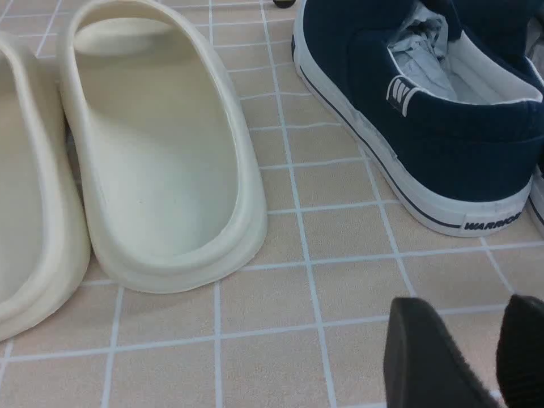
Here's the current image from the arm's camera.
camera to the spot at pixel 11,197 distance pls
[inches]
Roughly 11.2 inches.
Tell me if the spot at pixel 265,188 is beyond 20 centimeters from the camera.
Yes.
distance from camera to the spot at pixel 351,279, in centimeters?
Roughly 26.2 centimeters.
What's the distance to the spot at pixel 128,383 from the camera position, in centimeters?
Roughly 22.4 centimeters.
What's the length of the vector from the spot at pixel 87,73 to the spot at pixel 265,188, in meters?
Roughly 0.134 meters.
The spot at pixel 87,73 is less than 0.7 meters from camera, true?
Yes.
